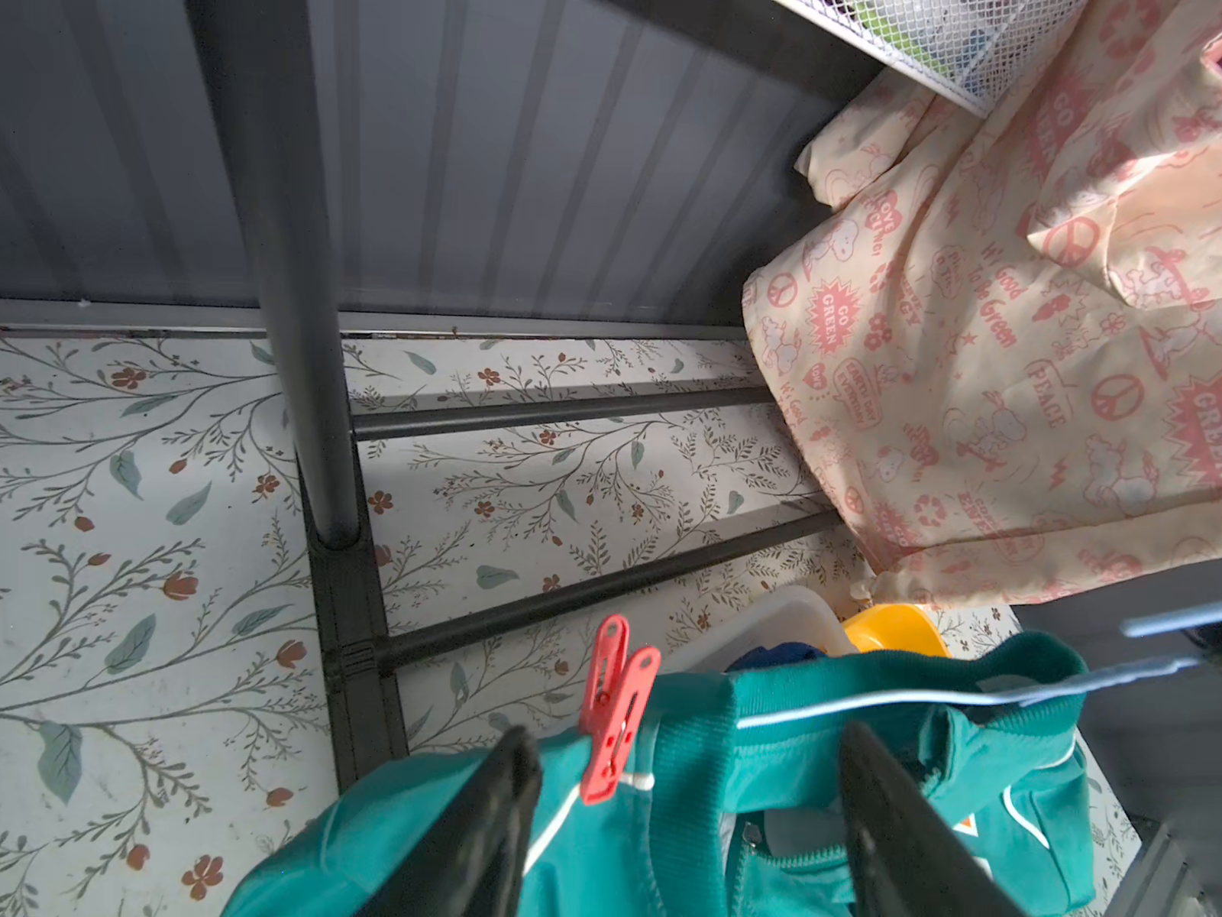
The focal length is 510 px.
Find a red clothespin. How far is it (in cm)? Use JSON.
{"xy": [619, 682], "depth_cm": 17.4}
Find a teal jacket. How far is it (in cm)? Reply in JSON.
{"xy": [639, 845], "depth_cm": 17.4}
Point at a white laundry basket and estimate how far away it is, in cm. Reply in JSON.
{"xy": [960, 46], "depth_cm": 33.2}
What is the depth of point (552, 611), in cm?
38.3
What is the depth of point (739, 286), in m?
0.660
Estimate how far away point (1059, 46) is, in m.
0.346
